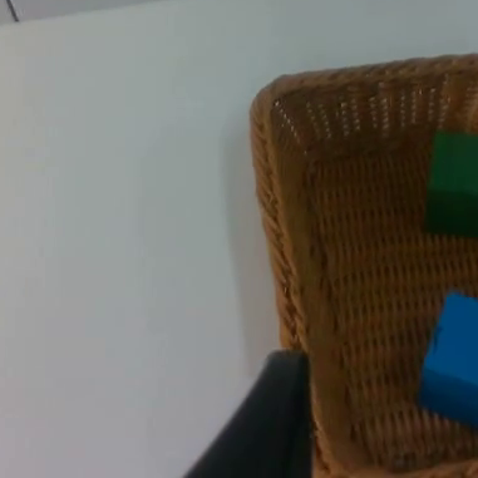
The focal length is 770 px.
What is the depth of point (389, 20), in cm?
67.0
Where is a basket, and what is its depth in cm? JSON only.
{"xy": [270, 201], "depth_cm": 46.2}
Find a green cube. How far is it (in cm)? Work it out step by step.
Pixel: (468, 182)
Edges: (463, 236), (473, 134)
Apparent size = √((473 − 463)² + (236 − 134)²) = 102 px
Actual size ≈ 6.7 cm
Distance = focal length × actual size / apparent size = 770 × 6.7 / 102 = 50.6 cm
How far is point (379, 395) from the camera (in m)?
0.098
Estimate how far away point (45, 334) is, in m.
0.477
